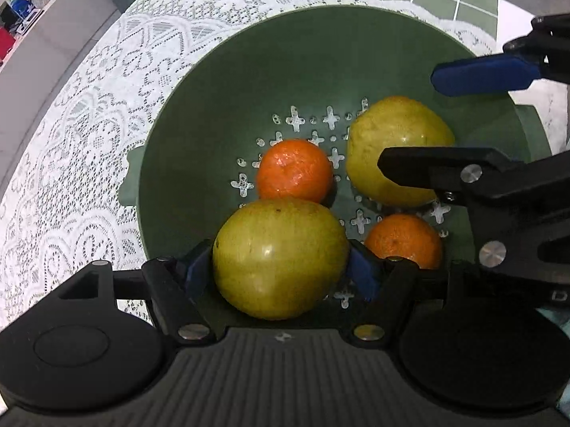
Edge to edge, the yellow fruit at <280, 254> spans 2.4 inches.
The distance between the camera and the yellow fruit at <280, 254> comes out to 4.7 inches.
